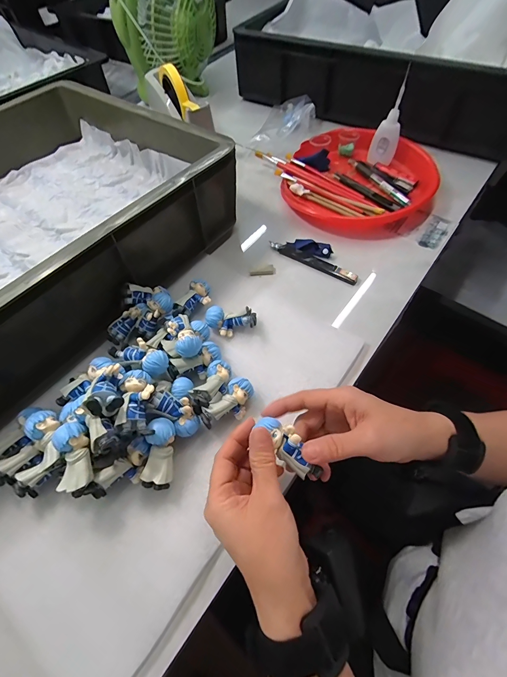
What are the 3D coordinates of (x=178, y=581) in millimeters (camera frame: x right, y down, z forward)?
(-64, 205, 260)

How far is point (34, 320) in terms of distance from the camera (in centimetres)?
38.8

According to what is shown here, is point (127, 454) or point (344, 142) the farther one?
point (344, 142)

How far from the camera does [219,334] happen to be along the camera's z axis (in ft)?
1.261

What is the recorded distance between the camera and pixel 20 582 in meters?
0.269

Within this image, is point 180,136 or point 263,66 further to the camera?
point 263,66

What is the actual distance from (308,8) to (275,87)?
301mm

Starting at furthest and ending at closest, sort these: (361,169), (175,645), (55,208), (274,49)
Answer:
1. (274,49)
2. (361,169)
3. (55,208)
4. (175,645)

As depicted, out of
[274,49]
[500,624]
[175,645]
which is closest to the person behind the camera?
[500,624]

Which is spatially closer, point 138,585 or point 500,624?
point 500,624

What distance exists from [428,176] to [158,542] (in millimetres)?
629

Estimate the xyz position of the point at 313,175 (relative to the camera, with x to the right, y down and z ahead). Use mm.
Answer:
(104, -284, 537)

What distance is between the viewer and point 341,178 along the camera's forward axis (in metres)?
0.531

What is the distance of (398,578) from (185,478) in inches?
11.02

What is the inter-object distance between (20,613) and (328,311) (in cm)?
42.4

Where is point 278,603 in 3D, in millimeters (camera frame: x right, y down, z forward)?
(15, 165, 193)

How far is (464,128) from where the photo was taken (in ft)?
1.881

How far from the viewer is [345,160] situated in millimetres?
569

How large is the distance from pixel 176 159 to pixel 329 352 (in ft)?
1.230

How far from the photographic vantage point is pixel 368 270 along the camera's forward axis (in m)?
0.429

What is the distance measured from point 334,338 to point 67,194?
0.472 metres

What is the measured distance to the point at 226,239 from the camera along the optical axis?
0.479 meters

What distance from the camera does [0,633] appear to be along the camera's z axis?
253mm
